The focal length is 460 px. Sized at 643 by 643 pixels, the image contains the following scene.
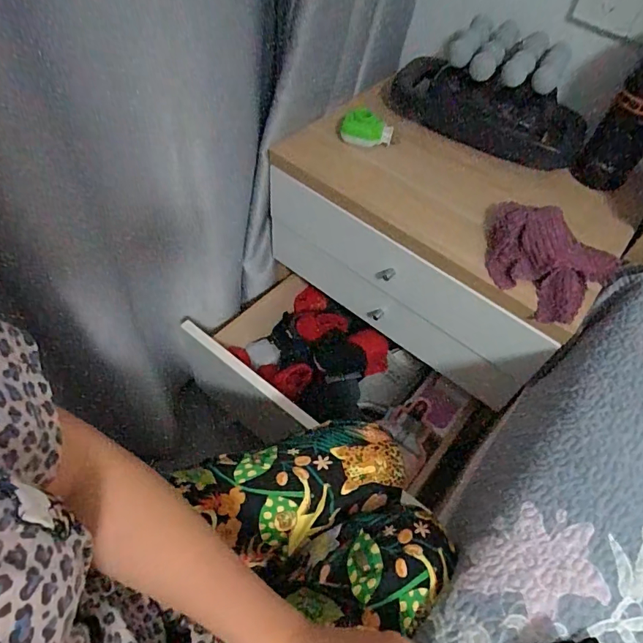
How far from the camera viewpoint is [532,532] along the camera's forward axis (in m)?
0.361

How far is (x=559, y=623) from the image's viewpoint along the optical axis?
31.9cm

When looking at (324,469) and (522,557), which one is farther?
(324,469)

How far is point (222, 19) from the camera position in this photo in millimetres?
276

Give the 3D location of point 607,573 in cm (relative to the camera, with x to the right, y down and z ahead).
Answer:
(22.0, 19.4, 33.7)

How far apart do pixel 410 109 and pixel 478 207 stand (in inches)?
5.77

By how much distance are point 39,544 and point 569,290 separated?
1.645 ft

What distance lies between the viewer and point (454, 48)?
503mm

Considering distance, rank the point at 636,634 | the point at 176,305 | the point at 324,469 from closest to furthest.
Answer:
the point at 636,634, the point at 324,469, the point at 176,305

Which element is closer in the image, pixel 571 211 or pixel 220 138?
pixel 220 138

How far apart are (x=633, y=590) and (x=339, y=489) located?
0.814 feet

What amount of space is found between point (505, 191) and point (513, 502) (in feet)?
1.268

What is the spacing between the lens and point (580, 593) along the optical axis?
33.0cm

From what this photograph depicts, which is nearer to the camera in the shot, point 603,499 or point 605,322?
point 603,499

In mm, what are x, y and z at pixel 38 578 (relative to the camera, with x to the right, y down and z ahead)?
(-125, 114, 203)

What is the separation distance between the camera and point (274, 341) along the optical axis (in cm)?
77.6

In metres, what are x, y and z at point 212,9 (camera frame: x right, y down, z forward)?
(-0.059, -0.168, 0.263)

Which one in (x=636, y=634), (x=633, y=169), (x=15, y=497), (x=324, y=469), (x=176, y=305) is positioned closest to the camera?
(x=15, y=497)

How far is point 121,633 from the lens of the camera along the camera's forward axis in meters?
0.330

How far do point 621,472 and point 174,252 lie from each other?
1.887ft

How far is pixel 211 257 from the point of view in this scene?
2.196 feet

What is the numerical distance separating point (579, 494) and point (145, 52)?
1.544 feet

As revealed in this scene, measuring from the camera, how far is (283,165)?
21.75 inches
